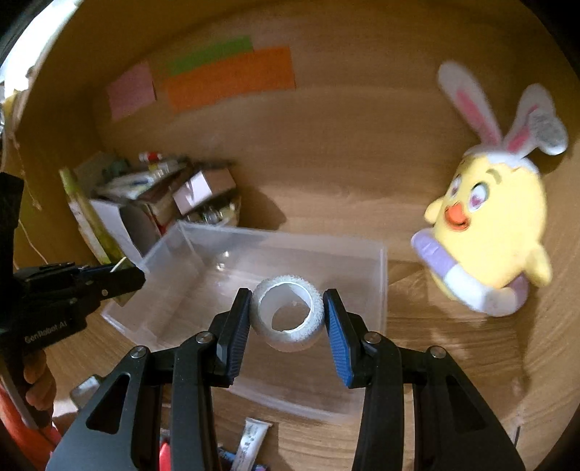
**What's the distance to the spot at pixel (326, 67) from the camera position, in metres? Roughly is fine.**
~0.21 m

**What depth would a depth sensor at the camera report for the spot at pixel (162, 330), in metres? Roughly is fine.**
~0.23 m

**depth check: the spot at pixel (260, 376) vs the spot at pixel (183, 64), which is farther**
the spot at pixel (183, 64)

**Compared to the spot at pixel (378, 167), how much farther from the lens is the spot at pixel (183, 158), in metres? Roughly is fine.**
~0.06 m

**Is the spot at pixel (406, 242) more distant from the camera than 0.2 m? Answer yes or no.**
yes

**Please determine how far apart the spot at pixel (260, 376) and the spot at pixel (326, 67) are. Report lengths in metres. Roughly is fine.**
~0.35 m

